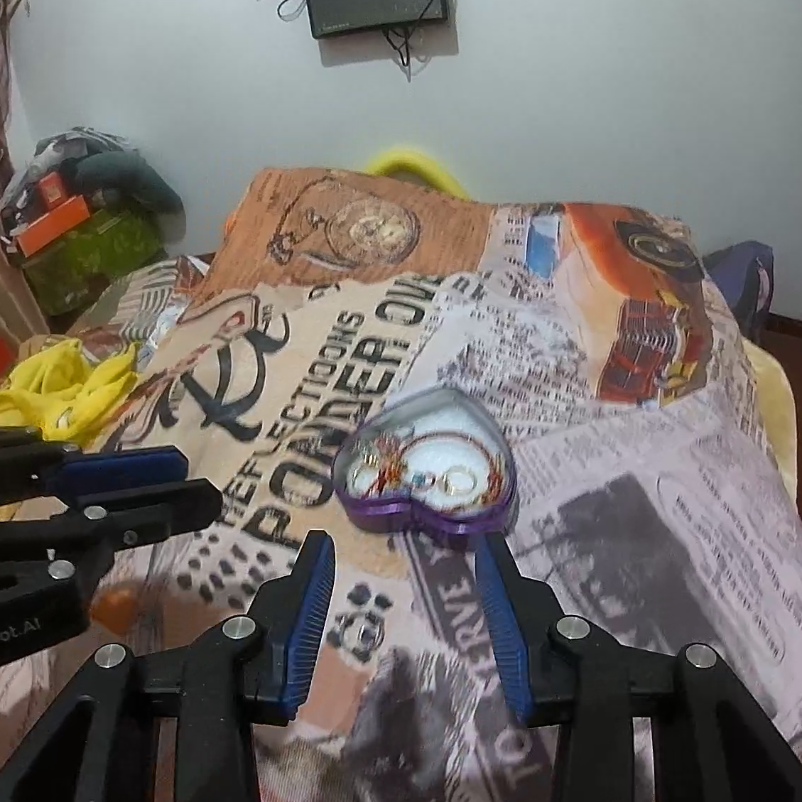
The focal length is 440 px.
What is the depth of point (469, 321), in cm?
35.2
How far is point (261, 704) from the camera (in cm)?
6.3
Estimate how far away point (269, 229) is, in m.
0.581
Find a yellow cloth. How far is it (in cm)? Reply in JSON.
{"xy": [52, 392], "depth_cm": 51.4}
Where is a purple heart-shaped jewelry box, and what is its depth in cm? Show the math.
Position in the image: (431, 465)
Endpoints: (345, 509), (507, 442)
Apparent size = √((507 - 345)² + (509 - 442)²) = 175 px
Actual size ≈ 9.6 cm
Distance from the camera = focal length · actual size / apparent size = 440 · 9.6 / 175 = 24.1 cm
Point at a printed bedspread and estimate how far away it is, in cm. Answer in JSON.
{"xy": [348, 293], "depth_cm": 38.5}
